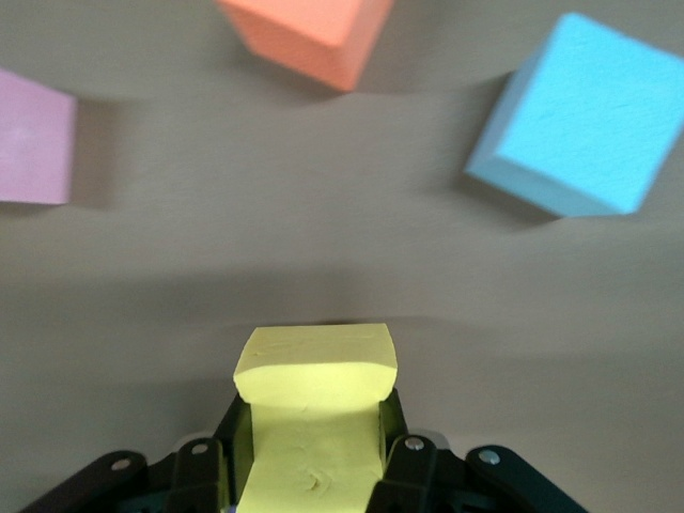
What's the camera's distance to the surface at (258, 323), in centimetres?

24cm

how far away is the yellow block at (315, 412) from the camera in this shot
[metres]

0.14m

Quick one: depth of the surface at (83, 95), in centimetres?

24cm

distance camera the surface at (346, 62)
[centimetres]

19cm

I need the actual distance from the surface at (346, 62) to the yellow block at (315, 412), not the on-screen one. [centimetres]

15cm

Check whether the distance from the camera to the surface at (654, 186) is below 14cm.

no

